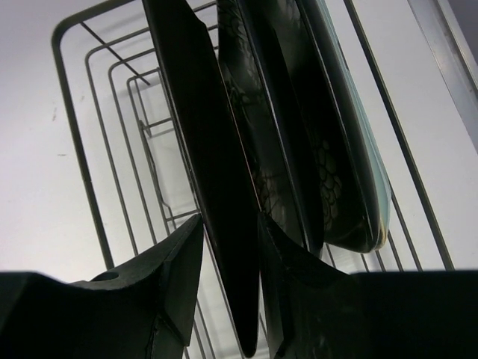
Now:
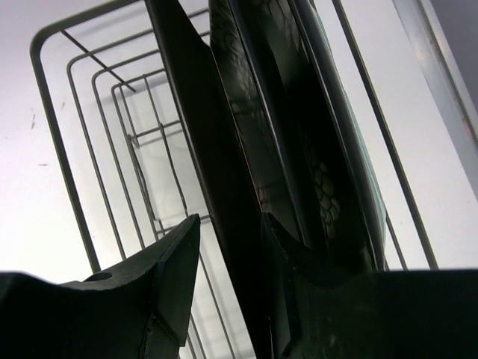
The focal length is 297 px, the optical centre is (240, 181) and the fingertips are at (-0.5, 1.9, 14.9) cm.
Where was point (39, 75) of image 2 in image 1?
[60, 68]
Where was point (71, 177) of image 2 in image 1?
[86, 168]
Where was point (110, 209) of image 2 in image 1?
[122, 198]
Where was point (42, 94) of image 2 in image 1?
[61, 86]
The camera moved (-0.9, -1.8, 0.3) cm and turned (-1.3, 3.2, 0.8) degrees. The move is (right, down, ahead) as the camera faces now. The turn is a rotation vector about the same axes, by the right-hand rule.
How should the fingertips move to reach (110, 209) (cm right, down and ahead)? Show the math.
Same point in image 1: (122, 198)
Lens distortion: small
Without the rotation = (122, 198) rotated by (1.3, -3.2, -0.8) degrees = (103, 193)
Shift in y = 193 - 209 = -16 px
Pixels from centre = 193 - 181 = 12 px
Depth = (focal length × move down - pixels from centre × move ahead) / shift = (297 × (-1.8) - 12 × 0.3) / (-16) = (-534.6 - 3.6) / (-16) = -538.2 / (-16) = 33.6 cm
Right of the camera ≈ -14.9 cm
Down from the camera ≈ 3.1 cm
From the fingertips = (right, down, depth) - fingertips = (-14.9, 3.1, 33.6) - (-0.5, 1.9, 14.9) = (-14.4, 1.2, 18.7) cm
Between the fingers? no
